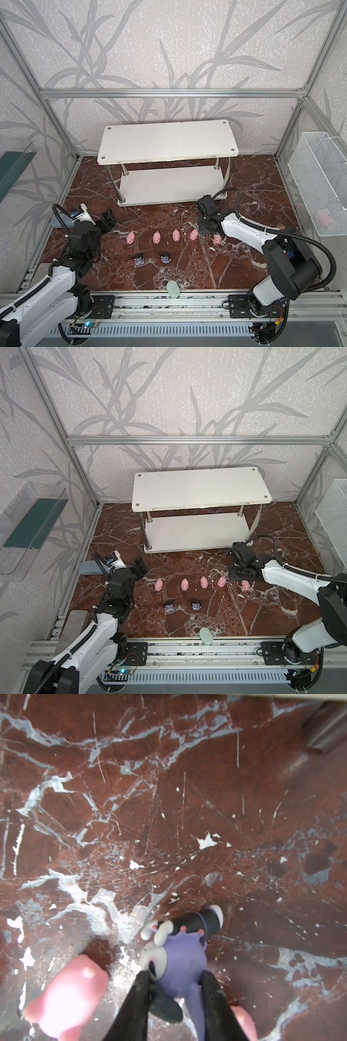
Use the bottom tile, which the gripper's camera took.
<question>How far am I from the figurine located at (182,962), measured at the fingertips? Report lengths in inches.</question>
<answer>I'd put it at 0.5 in.</answer>
